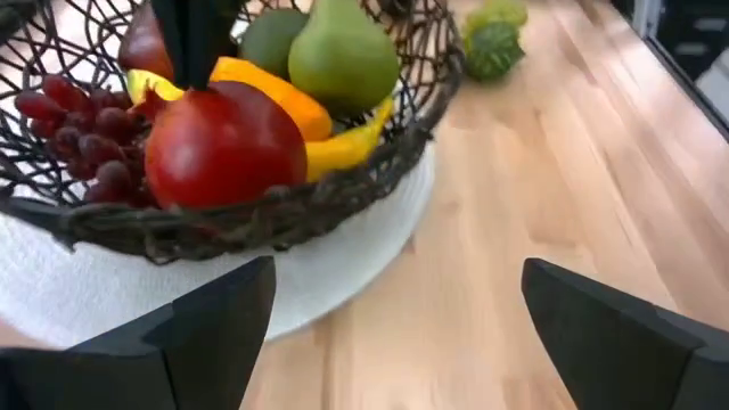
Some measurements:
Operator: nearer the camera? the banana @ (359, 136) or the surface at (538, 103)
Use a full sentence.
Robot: Comparing the banana @ (359, 136) and the surface at (538, 103), the smaller distance from the camera belongs to the banana @ (359, 136).
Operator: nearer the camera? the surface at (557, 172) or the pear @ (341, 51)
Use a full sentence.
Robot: Comparing the surface at (557, 172) and the pear @ (341, 51), the smaller distance from the camera belongs to the pear @ (341, 51).
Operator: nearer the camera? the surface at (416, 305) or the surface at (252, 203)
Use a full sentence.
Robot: Comparing the surface at (416, 305) and the surface at (252, 203), the smaller distance from the camera belongs to the surface at (252, 203).
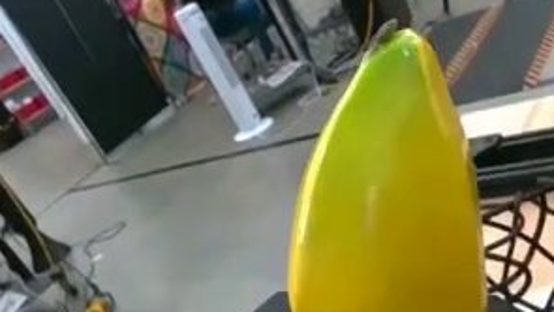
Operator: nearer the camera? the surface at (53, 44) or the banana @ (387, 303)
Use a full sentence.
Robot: Comparing the surface at (53, 44) and the banana @ (387, 303), the smaller distance from the camera belongs to the banana @ (387, 303).
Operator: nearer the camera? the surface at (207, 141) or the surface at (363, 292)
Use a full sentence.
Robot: Comparing the surface at (207, 141) and the surface at (363, 292), the smaller distance from the camera belongs to the surface at (363, 292).
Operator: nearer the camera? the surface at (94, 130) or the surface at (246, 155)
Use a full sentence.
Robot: Comparing the surface at (94, 130) and the surface at (246, 155), the smaller distance from the camera belongs to the surface at (246, 155).
